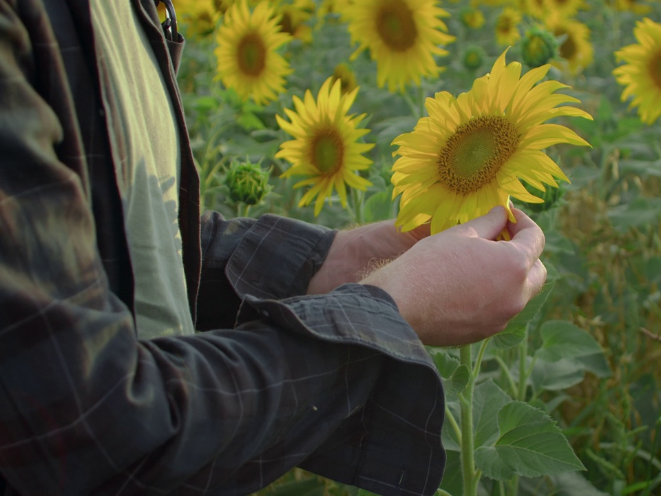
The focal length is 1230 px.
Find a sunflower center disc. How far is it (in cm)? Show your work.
Pixel: (477, 153)
Endpoints: (443, 182), (509, 121)
Span in pixels = sqrt((509 - 443)^2 + (182 - 121)^2) = 90 px
True span ≈ 7.2 cm
Distance from the camera = focal length * true span / span in pixels = 1230 * 7.2 / 90 = 98.4 cm
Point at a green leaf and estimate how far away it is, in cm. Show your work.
Pixel: (533, 442)
Endpoints: (499, 415), (582, 470)
Span in pixels = sqrt((582 - 499)^2 + (470 - 415)^2) = 100 px
True span ≈ 8.8 cm
Distance from the camera = focal length * true span / span in pixels = 1230 * 8.8 / 100 = 108.2 cm
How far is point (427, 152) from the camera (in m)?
0.988
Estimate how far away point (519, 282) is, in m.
0.918
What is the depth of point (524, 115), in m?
0.949
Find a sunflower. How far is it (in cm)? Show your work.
Pixel: (481, 147)
Endpoints: (396, 222), (566, 85)
Span in pixels = sqrt((566 - 396)^2 + (222 - 85)^2) = 218 px
True span ≈ 17.1 cm
Distance from the camera = focal length * true span / span in pixels = 1230 * 17.1 / 218 = 96.5 cm
